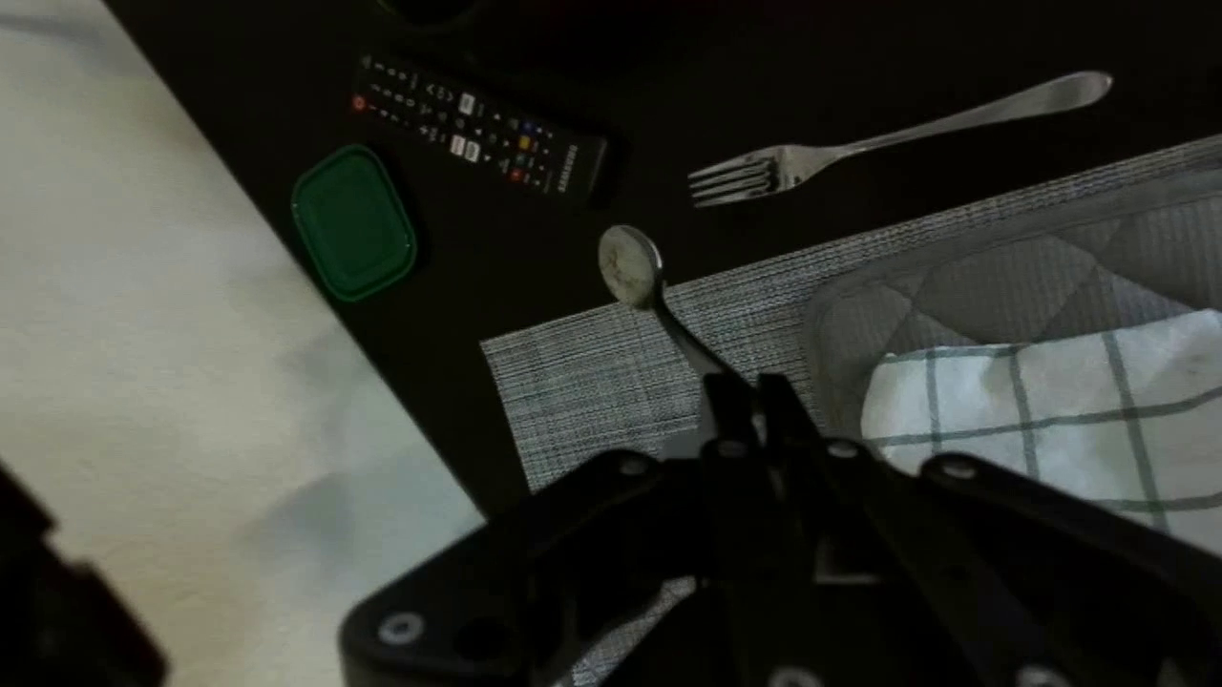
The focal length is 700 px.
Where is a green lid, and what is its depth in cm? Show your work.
Pixel: (355, 224)
Edges: (321, 161), (385, 288)
Size in pixels = √((385 − 321)² + (288 − 161)²) = 142 px
True size ≈ 9.6 cm
Distance = focal length × true size / size in pixels = 700 × 9.6 / 142 = 47.3 cm
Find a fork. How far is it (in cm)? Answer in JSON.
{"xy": [859, 143], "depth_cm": 33.2}
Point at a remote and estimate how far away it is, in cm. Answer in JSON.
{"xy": [482, 129], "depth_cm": 39.6}
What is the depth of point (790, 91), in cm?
34.1
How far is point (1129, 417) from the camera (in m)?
0.275
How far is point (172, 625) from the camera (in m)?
0.328
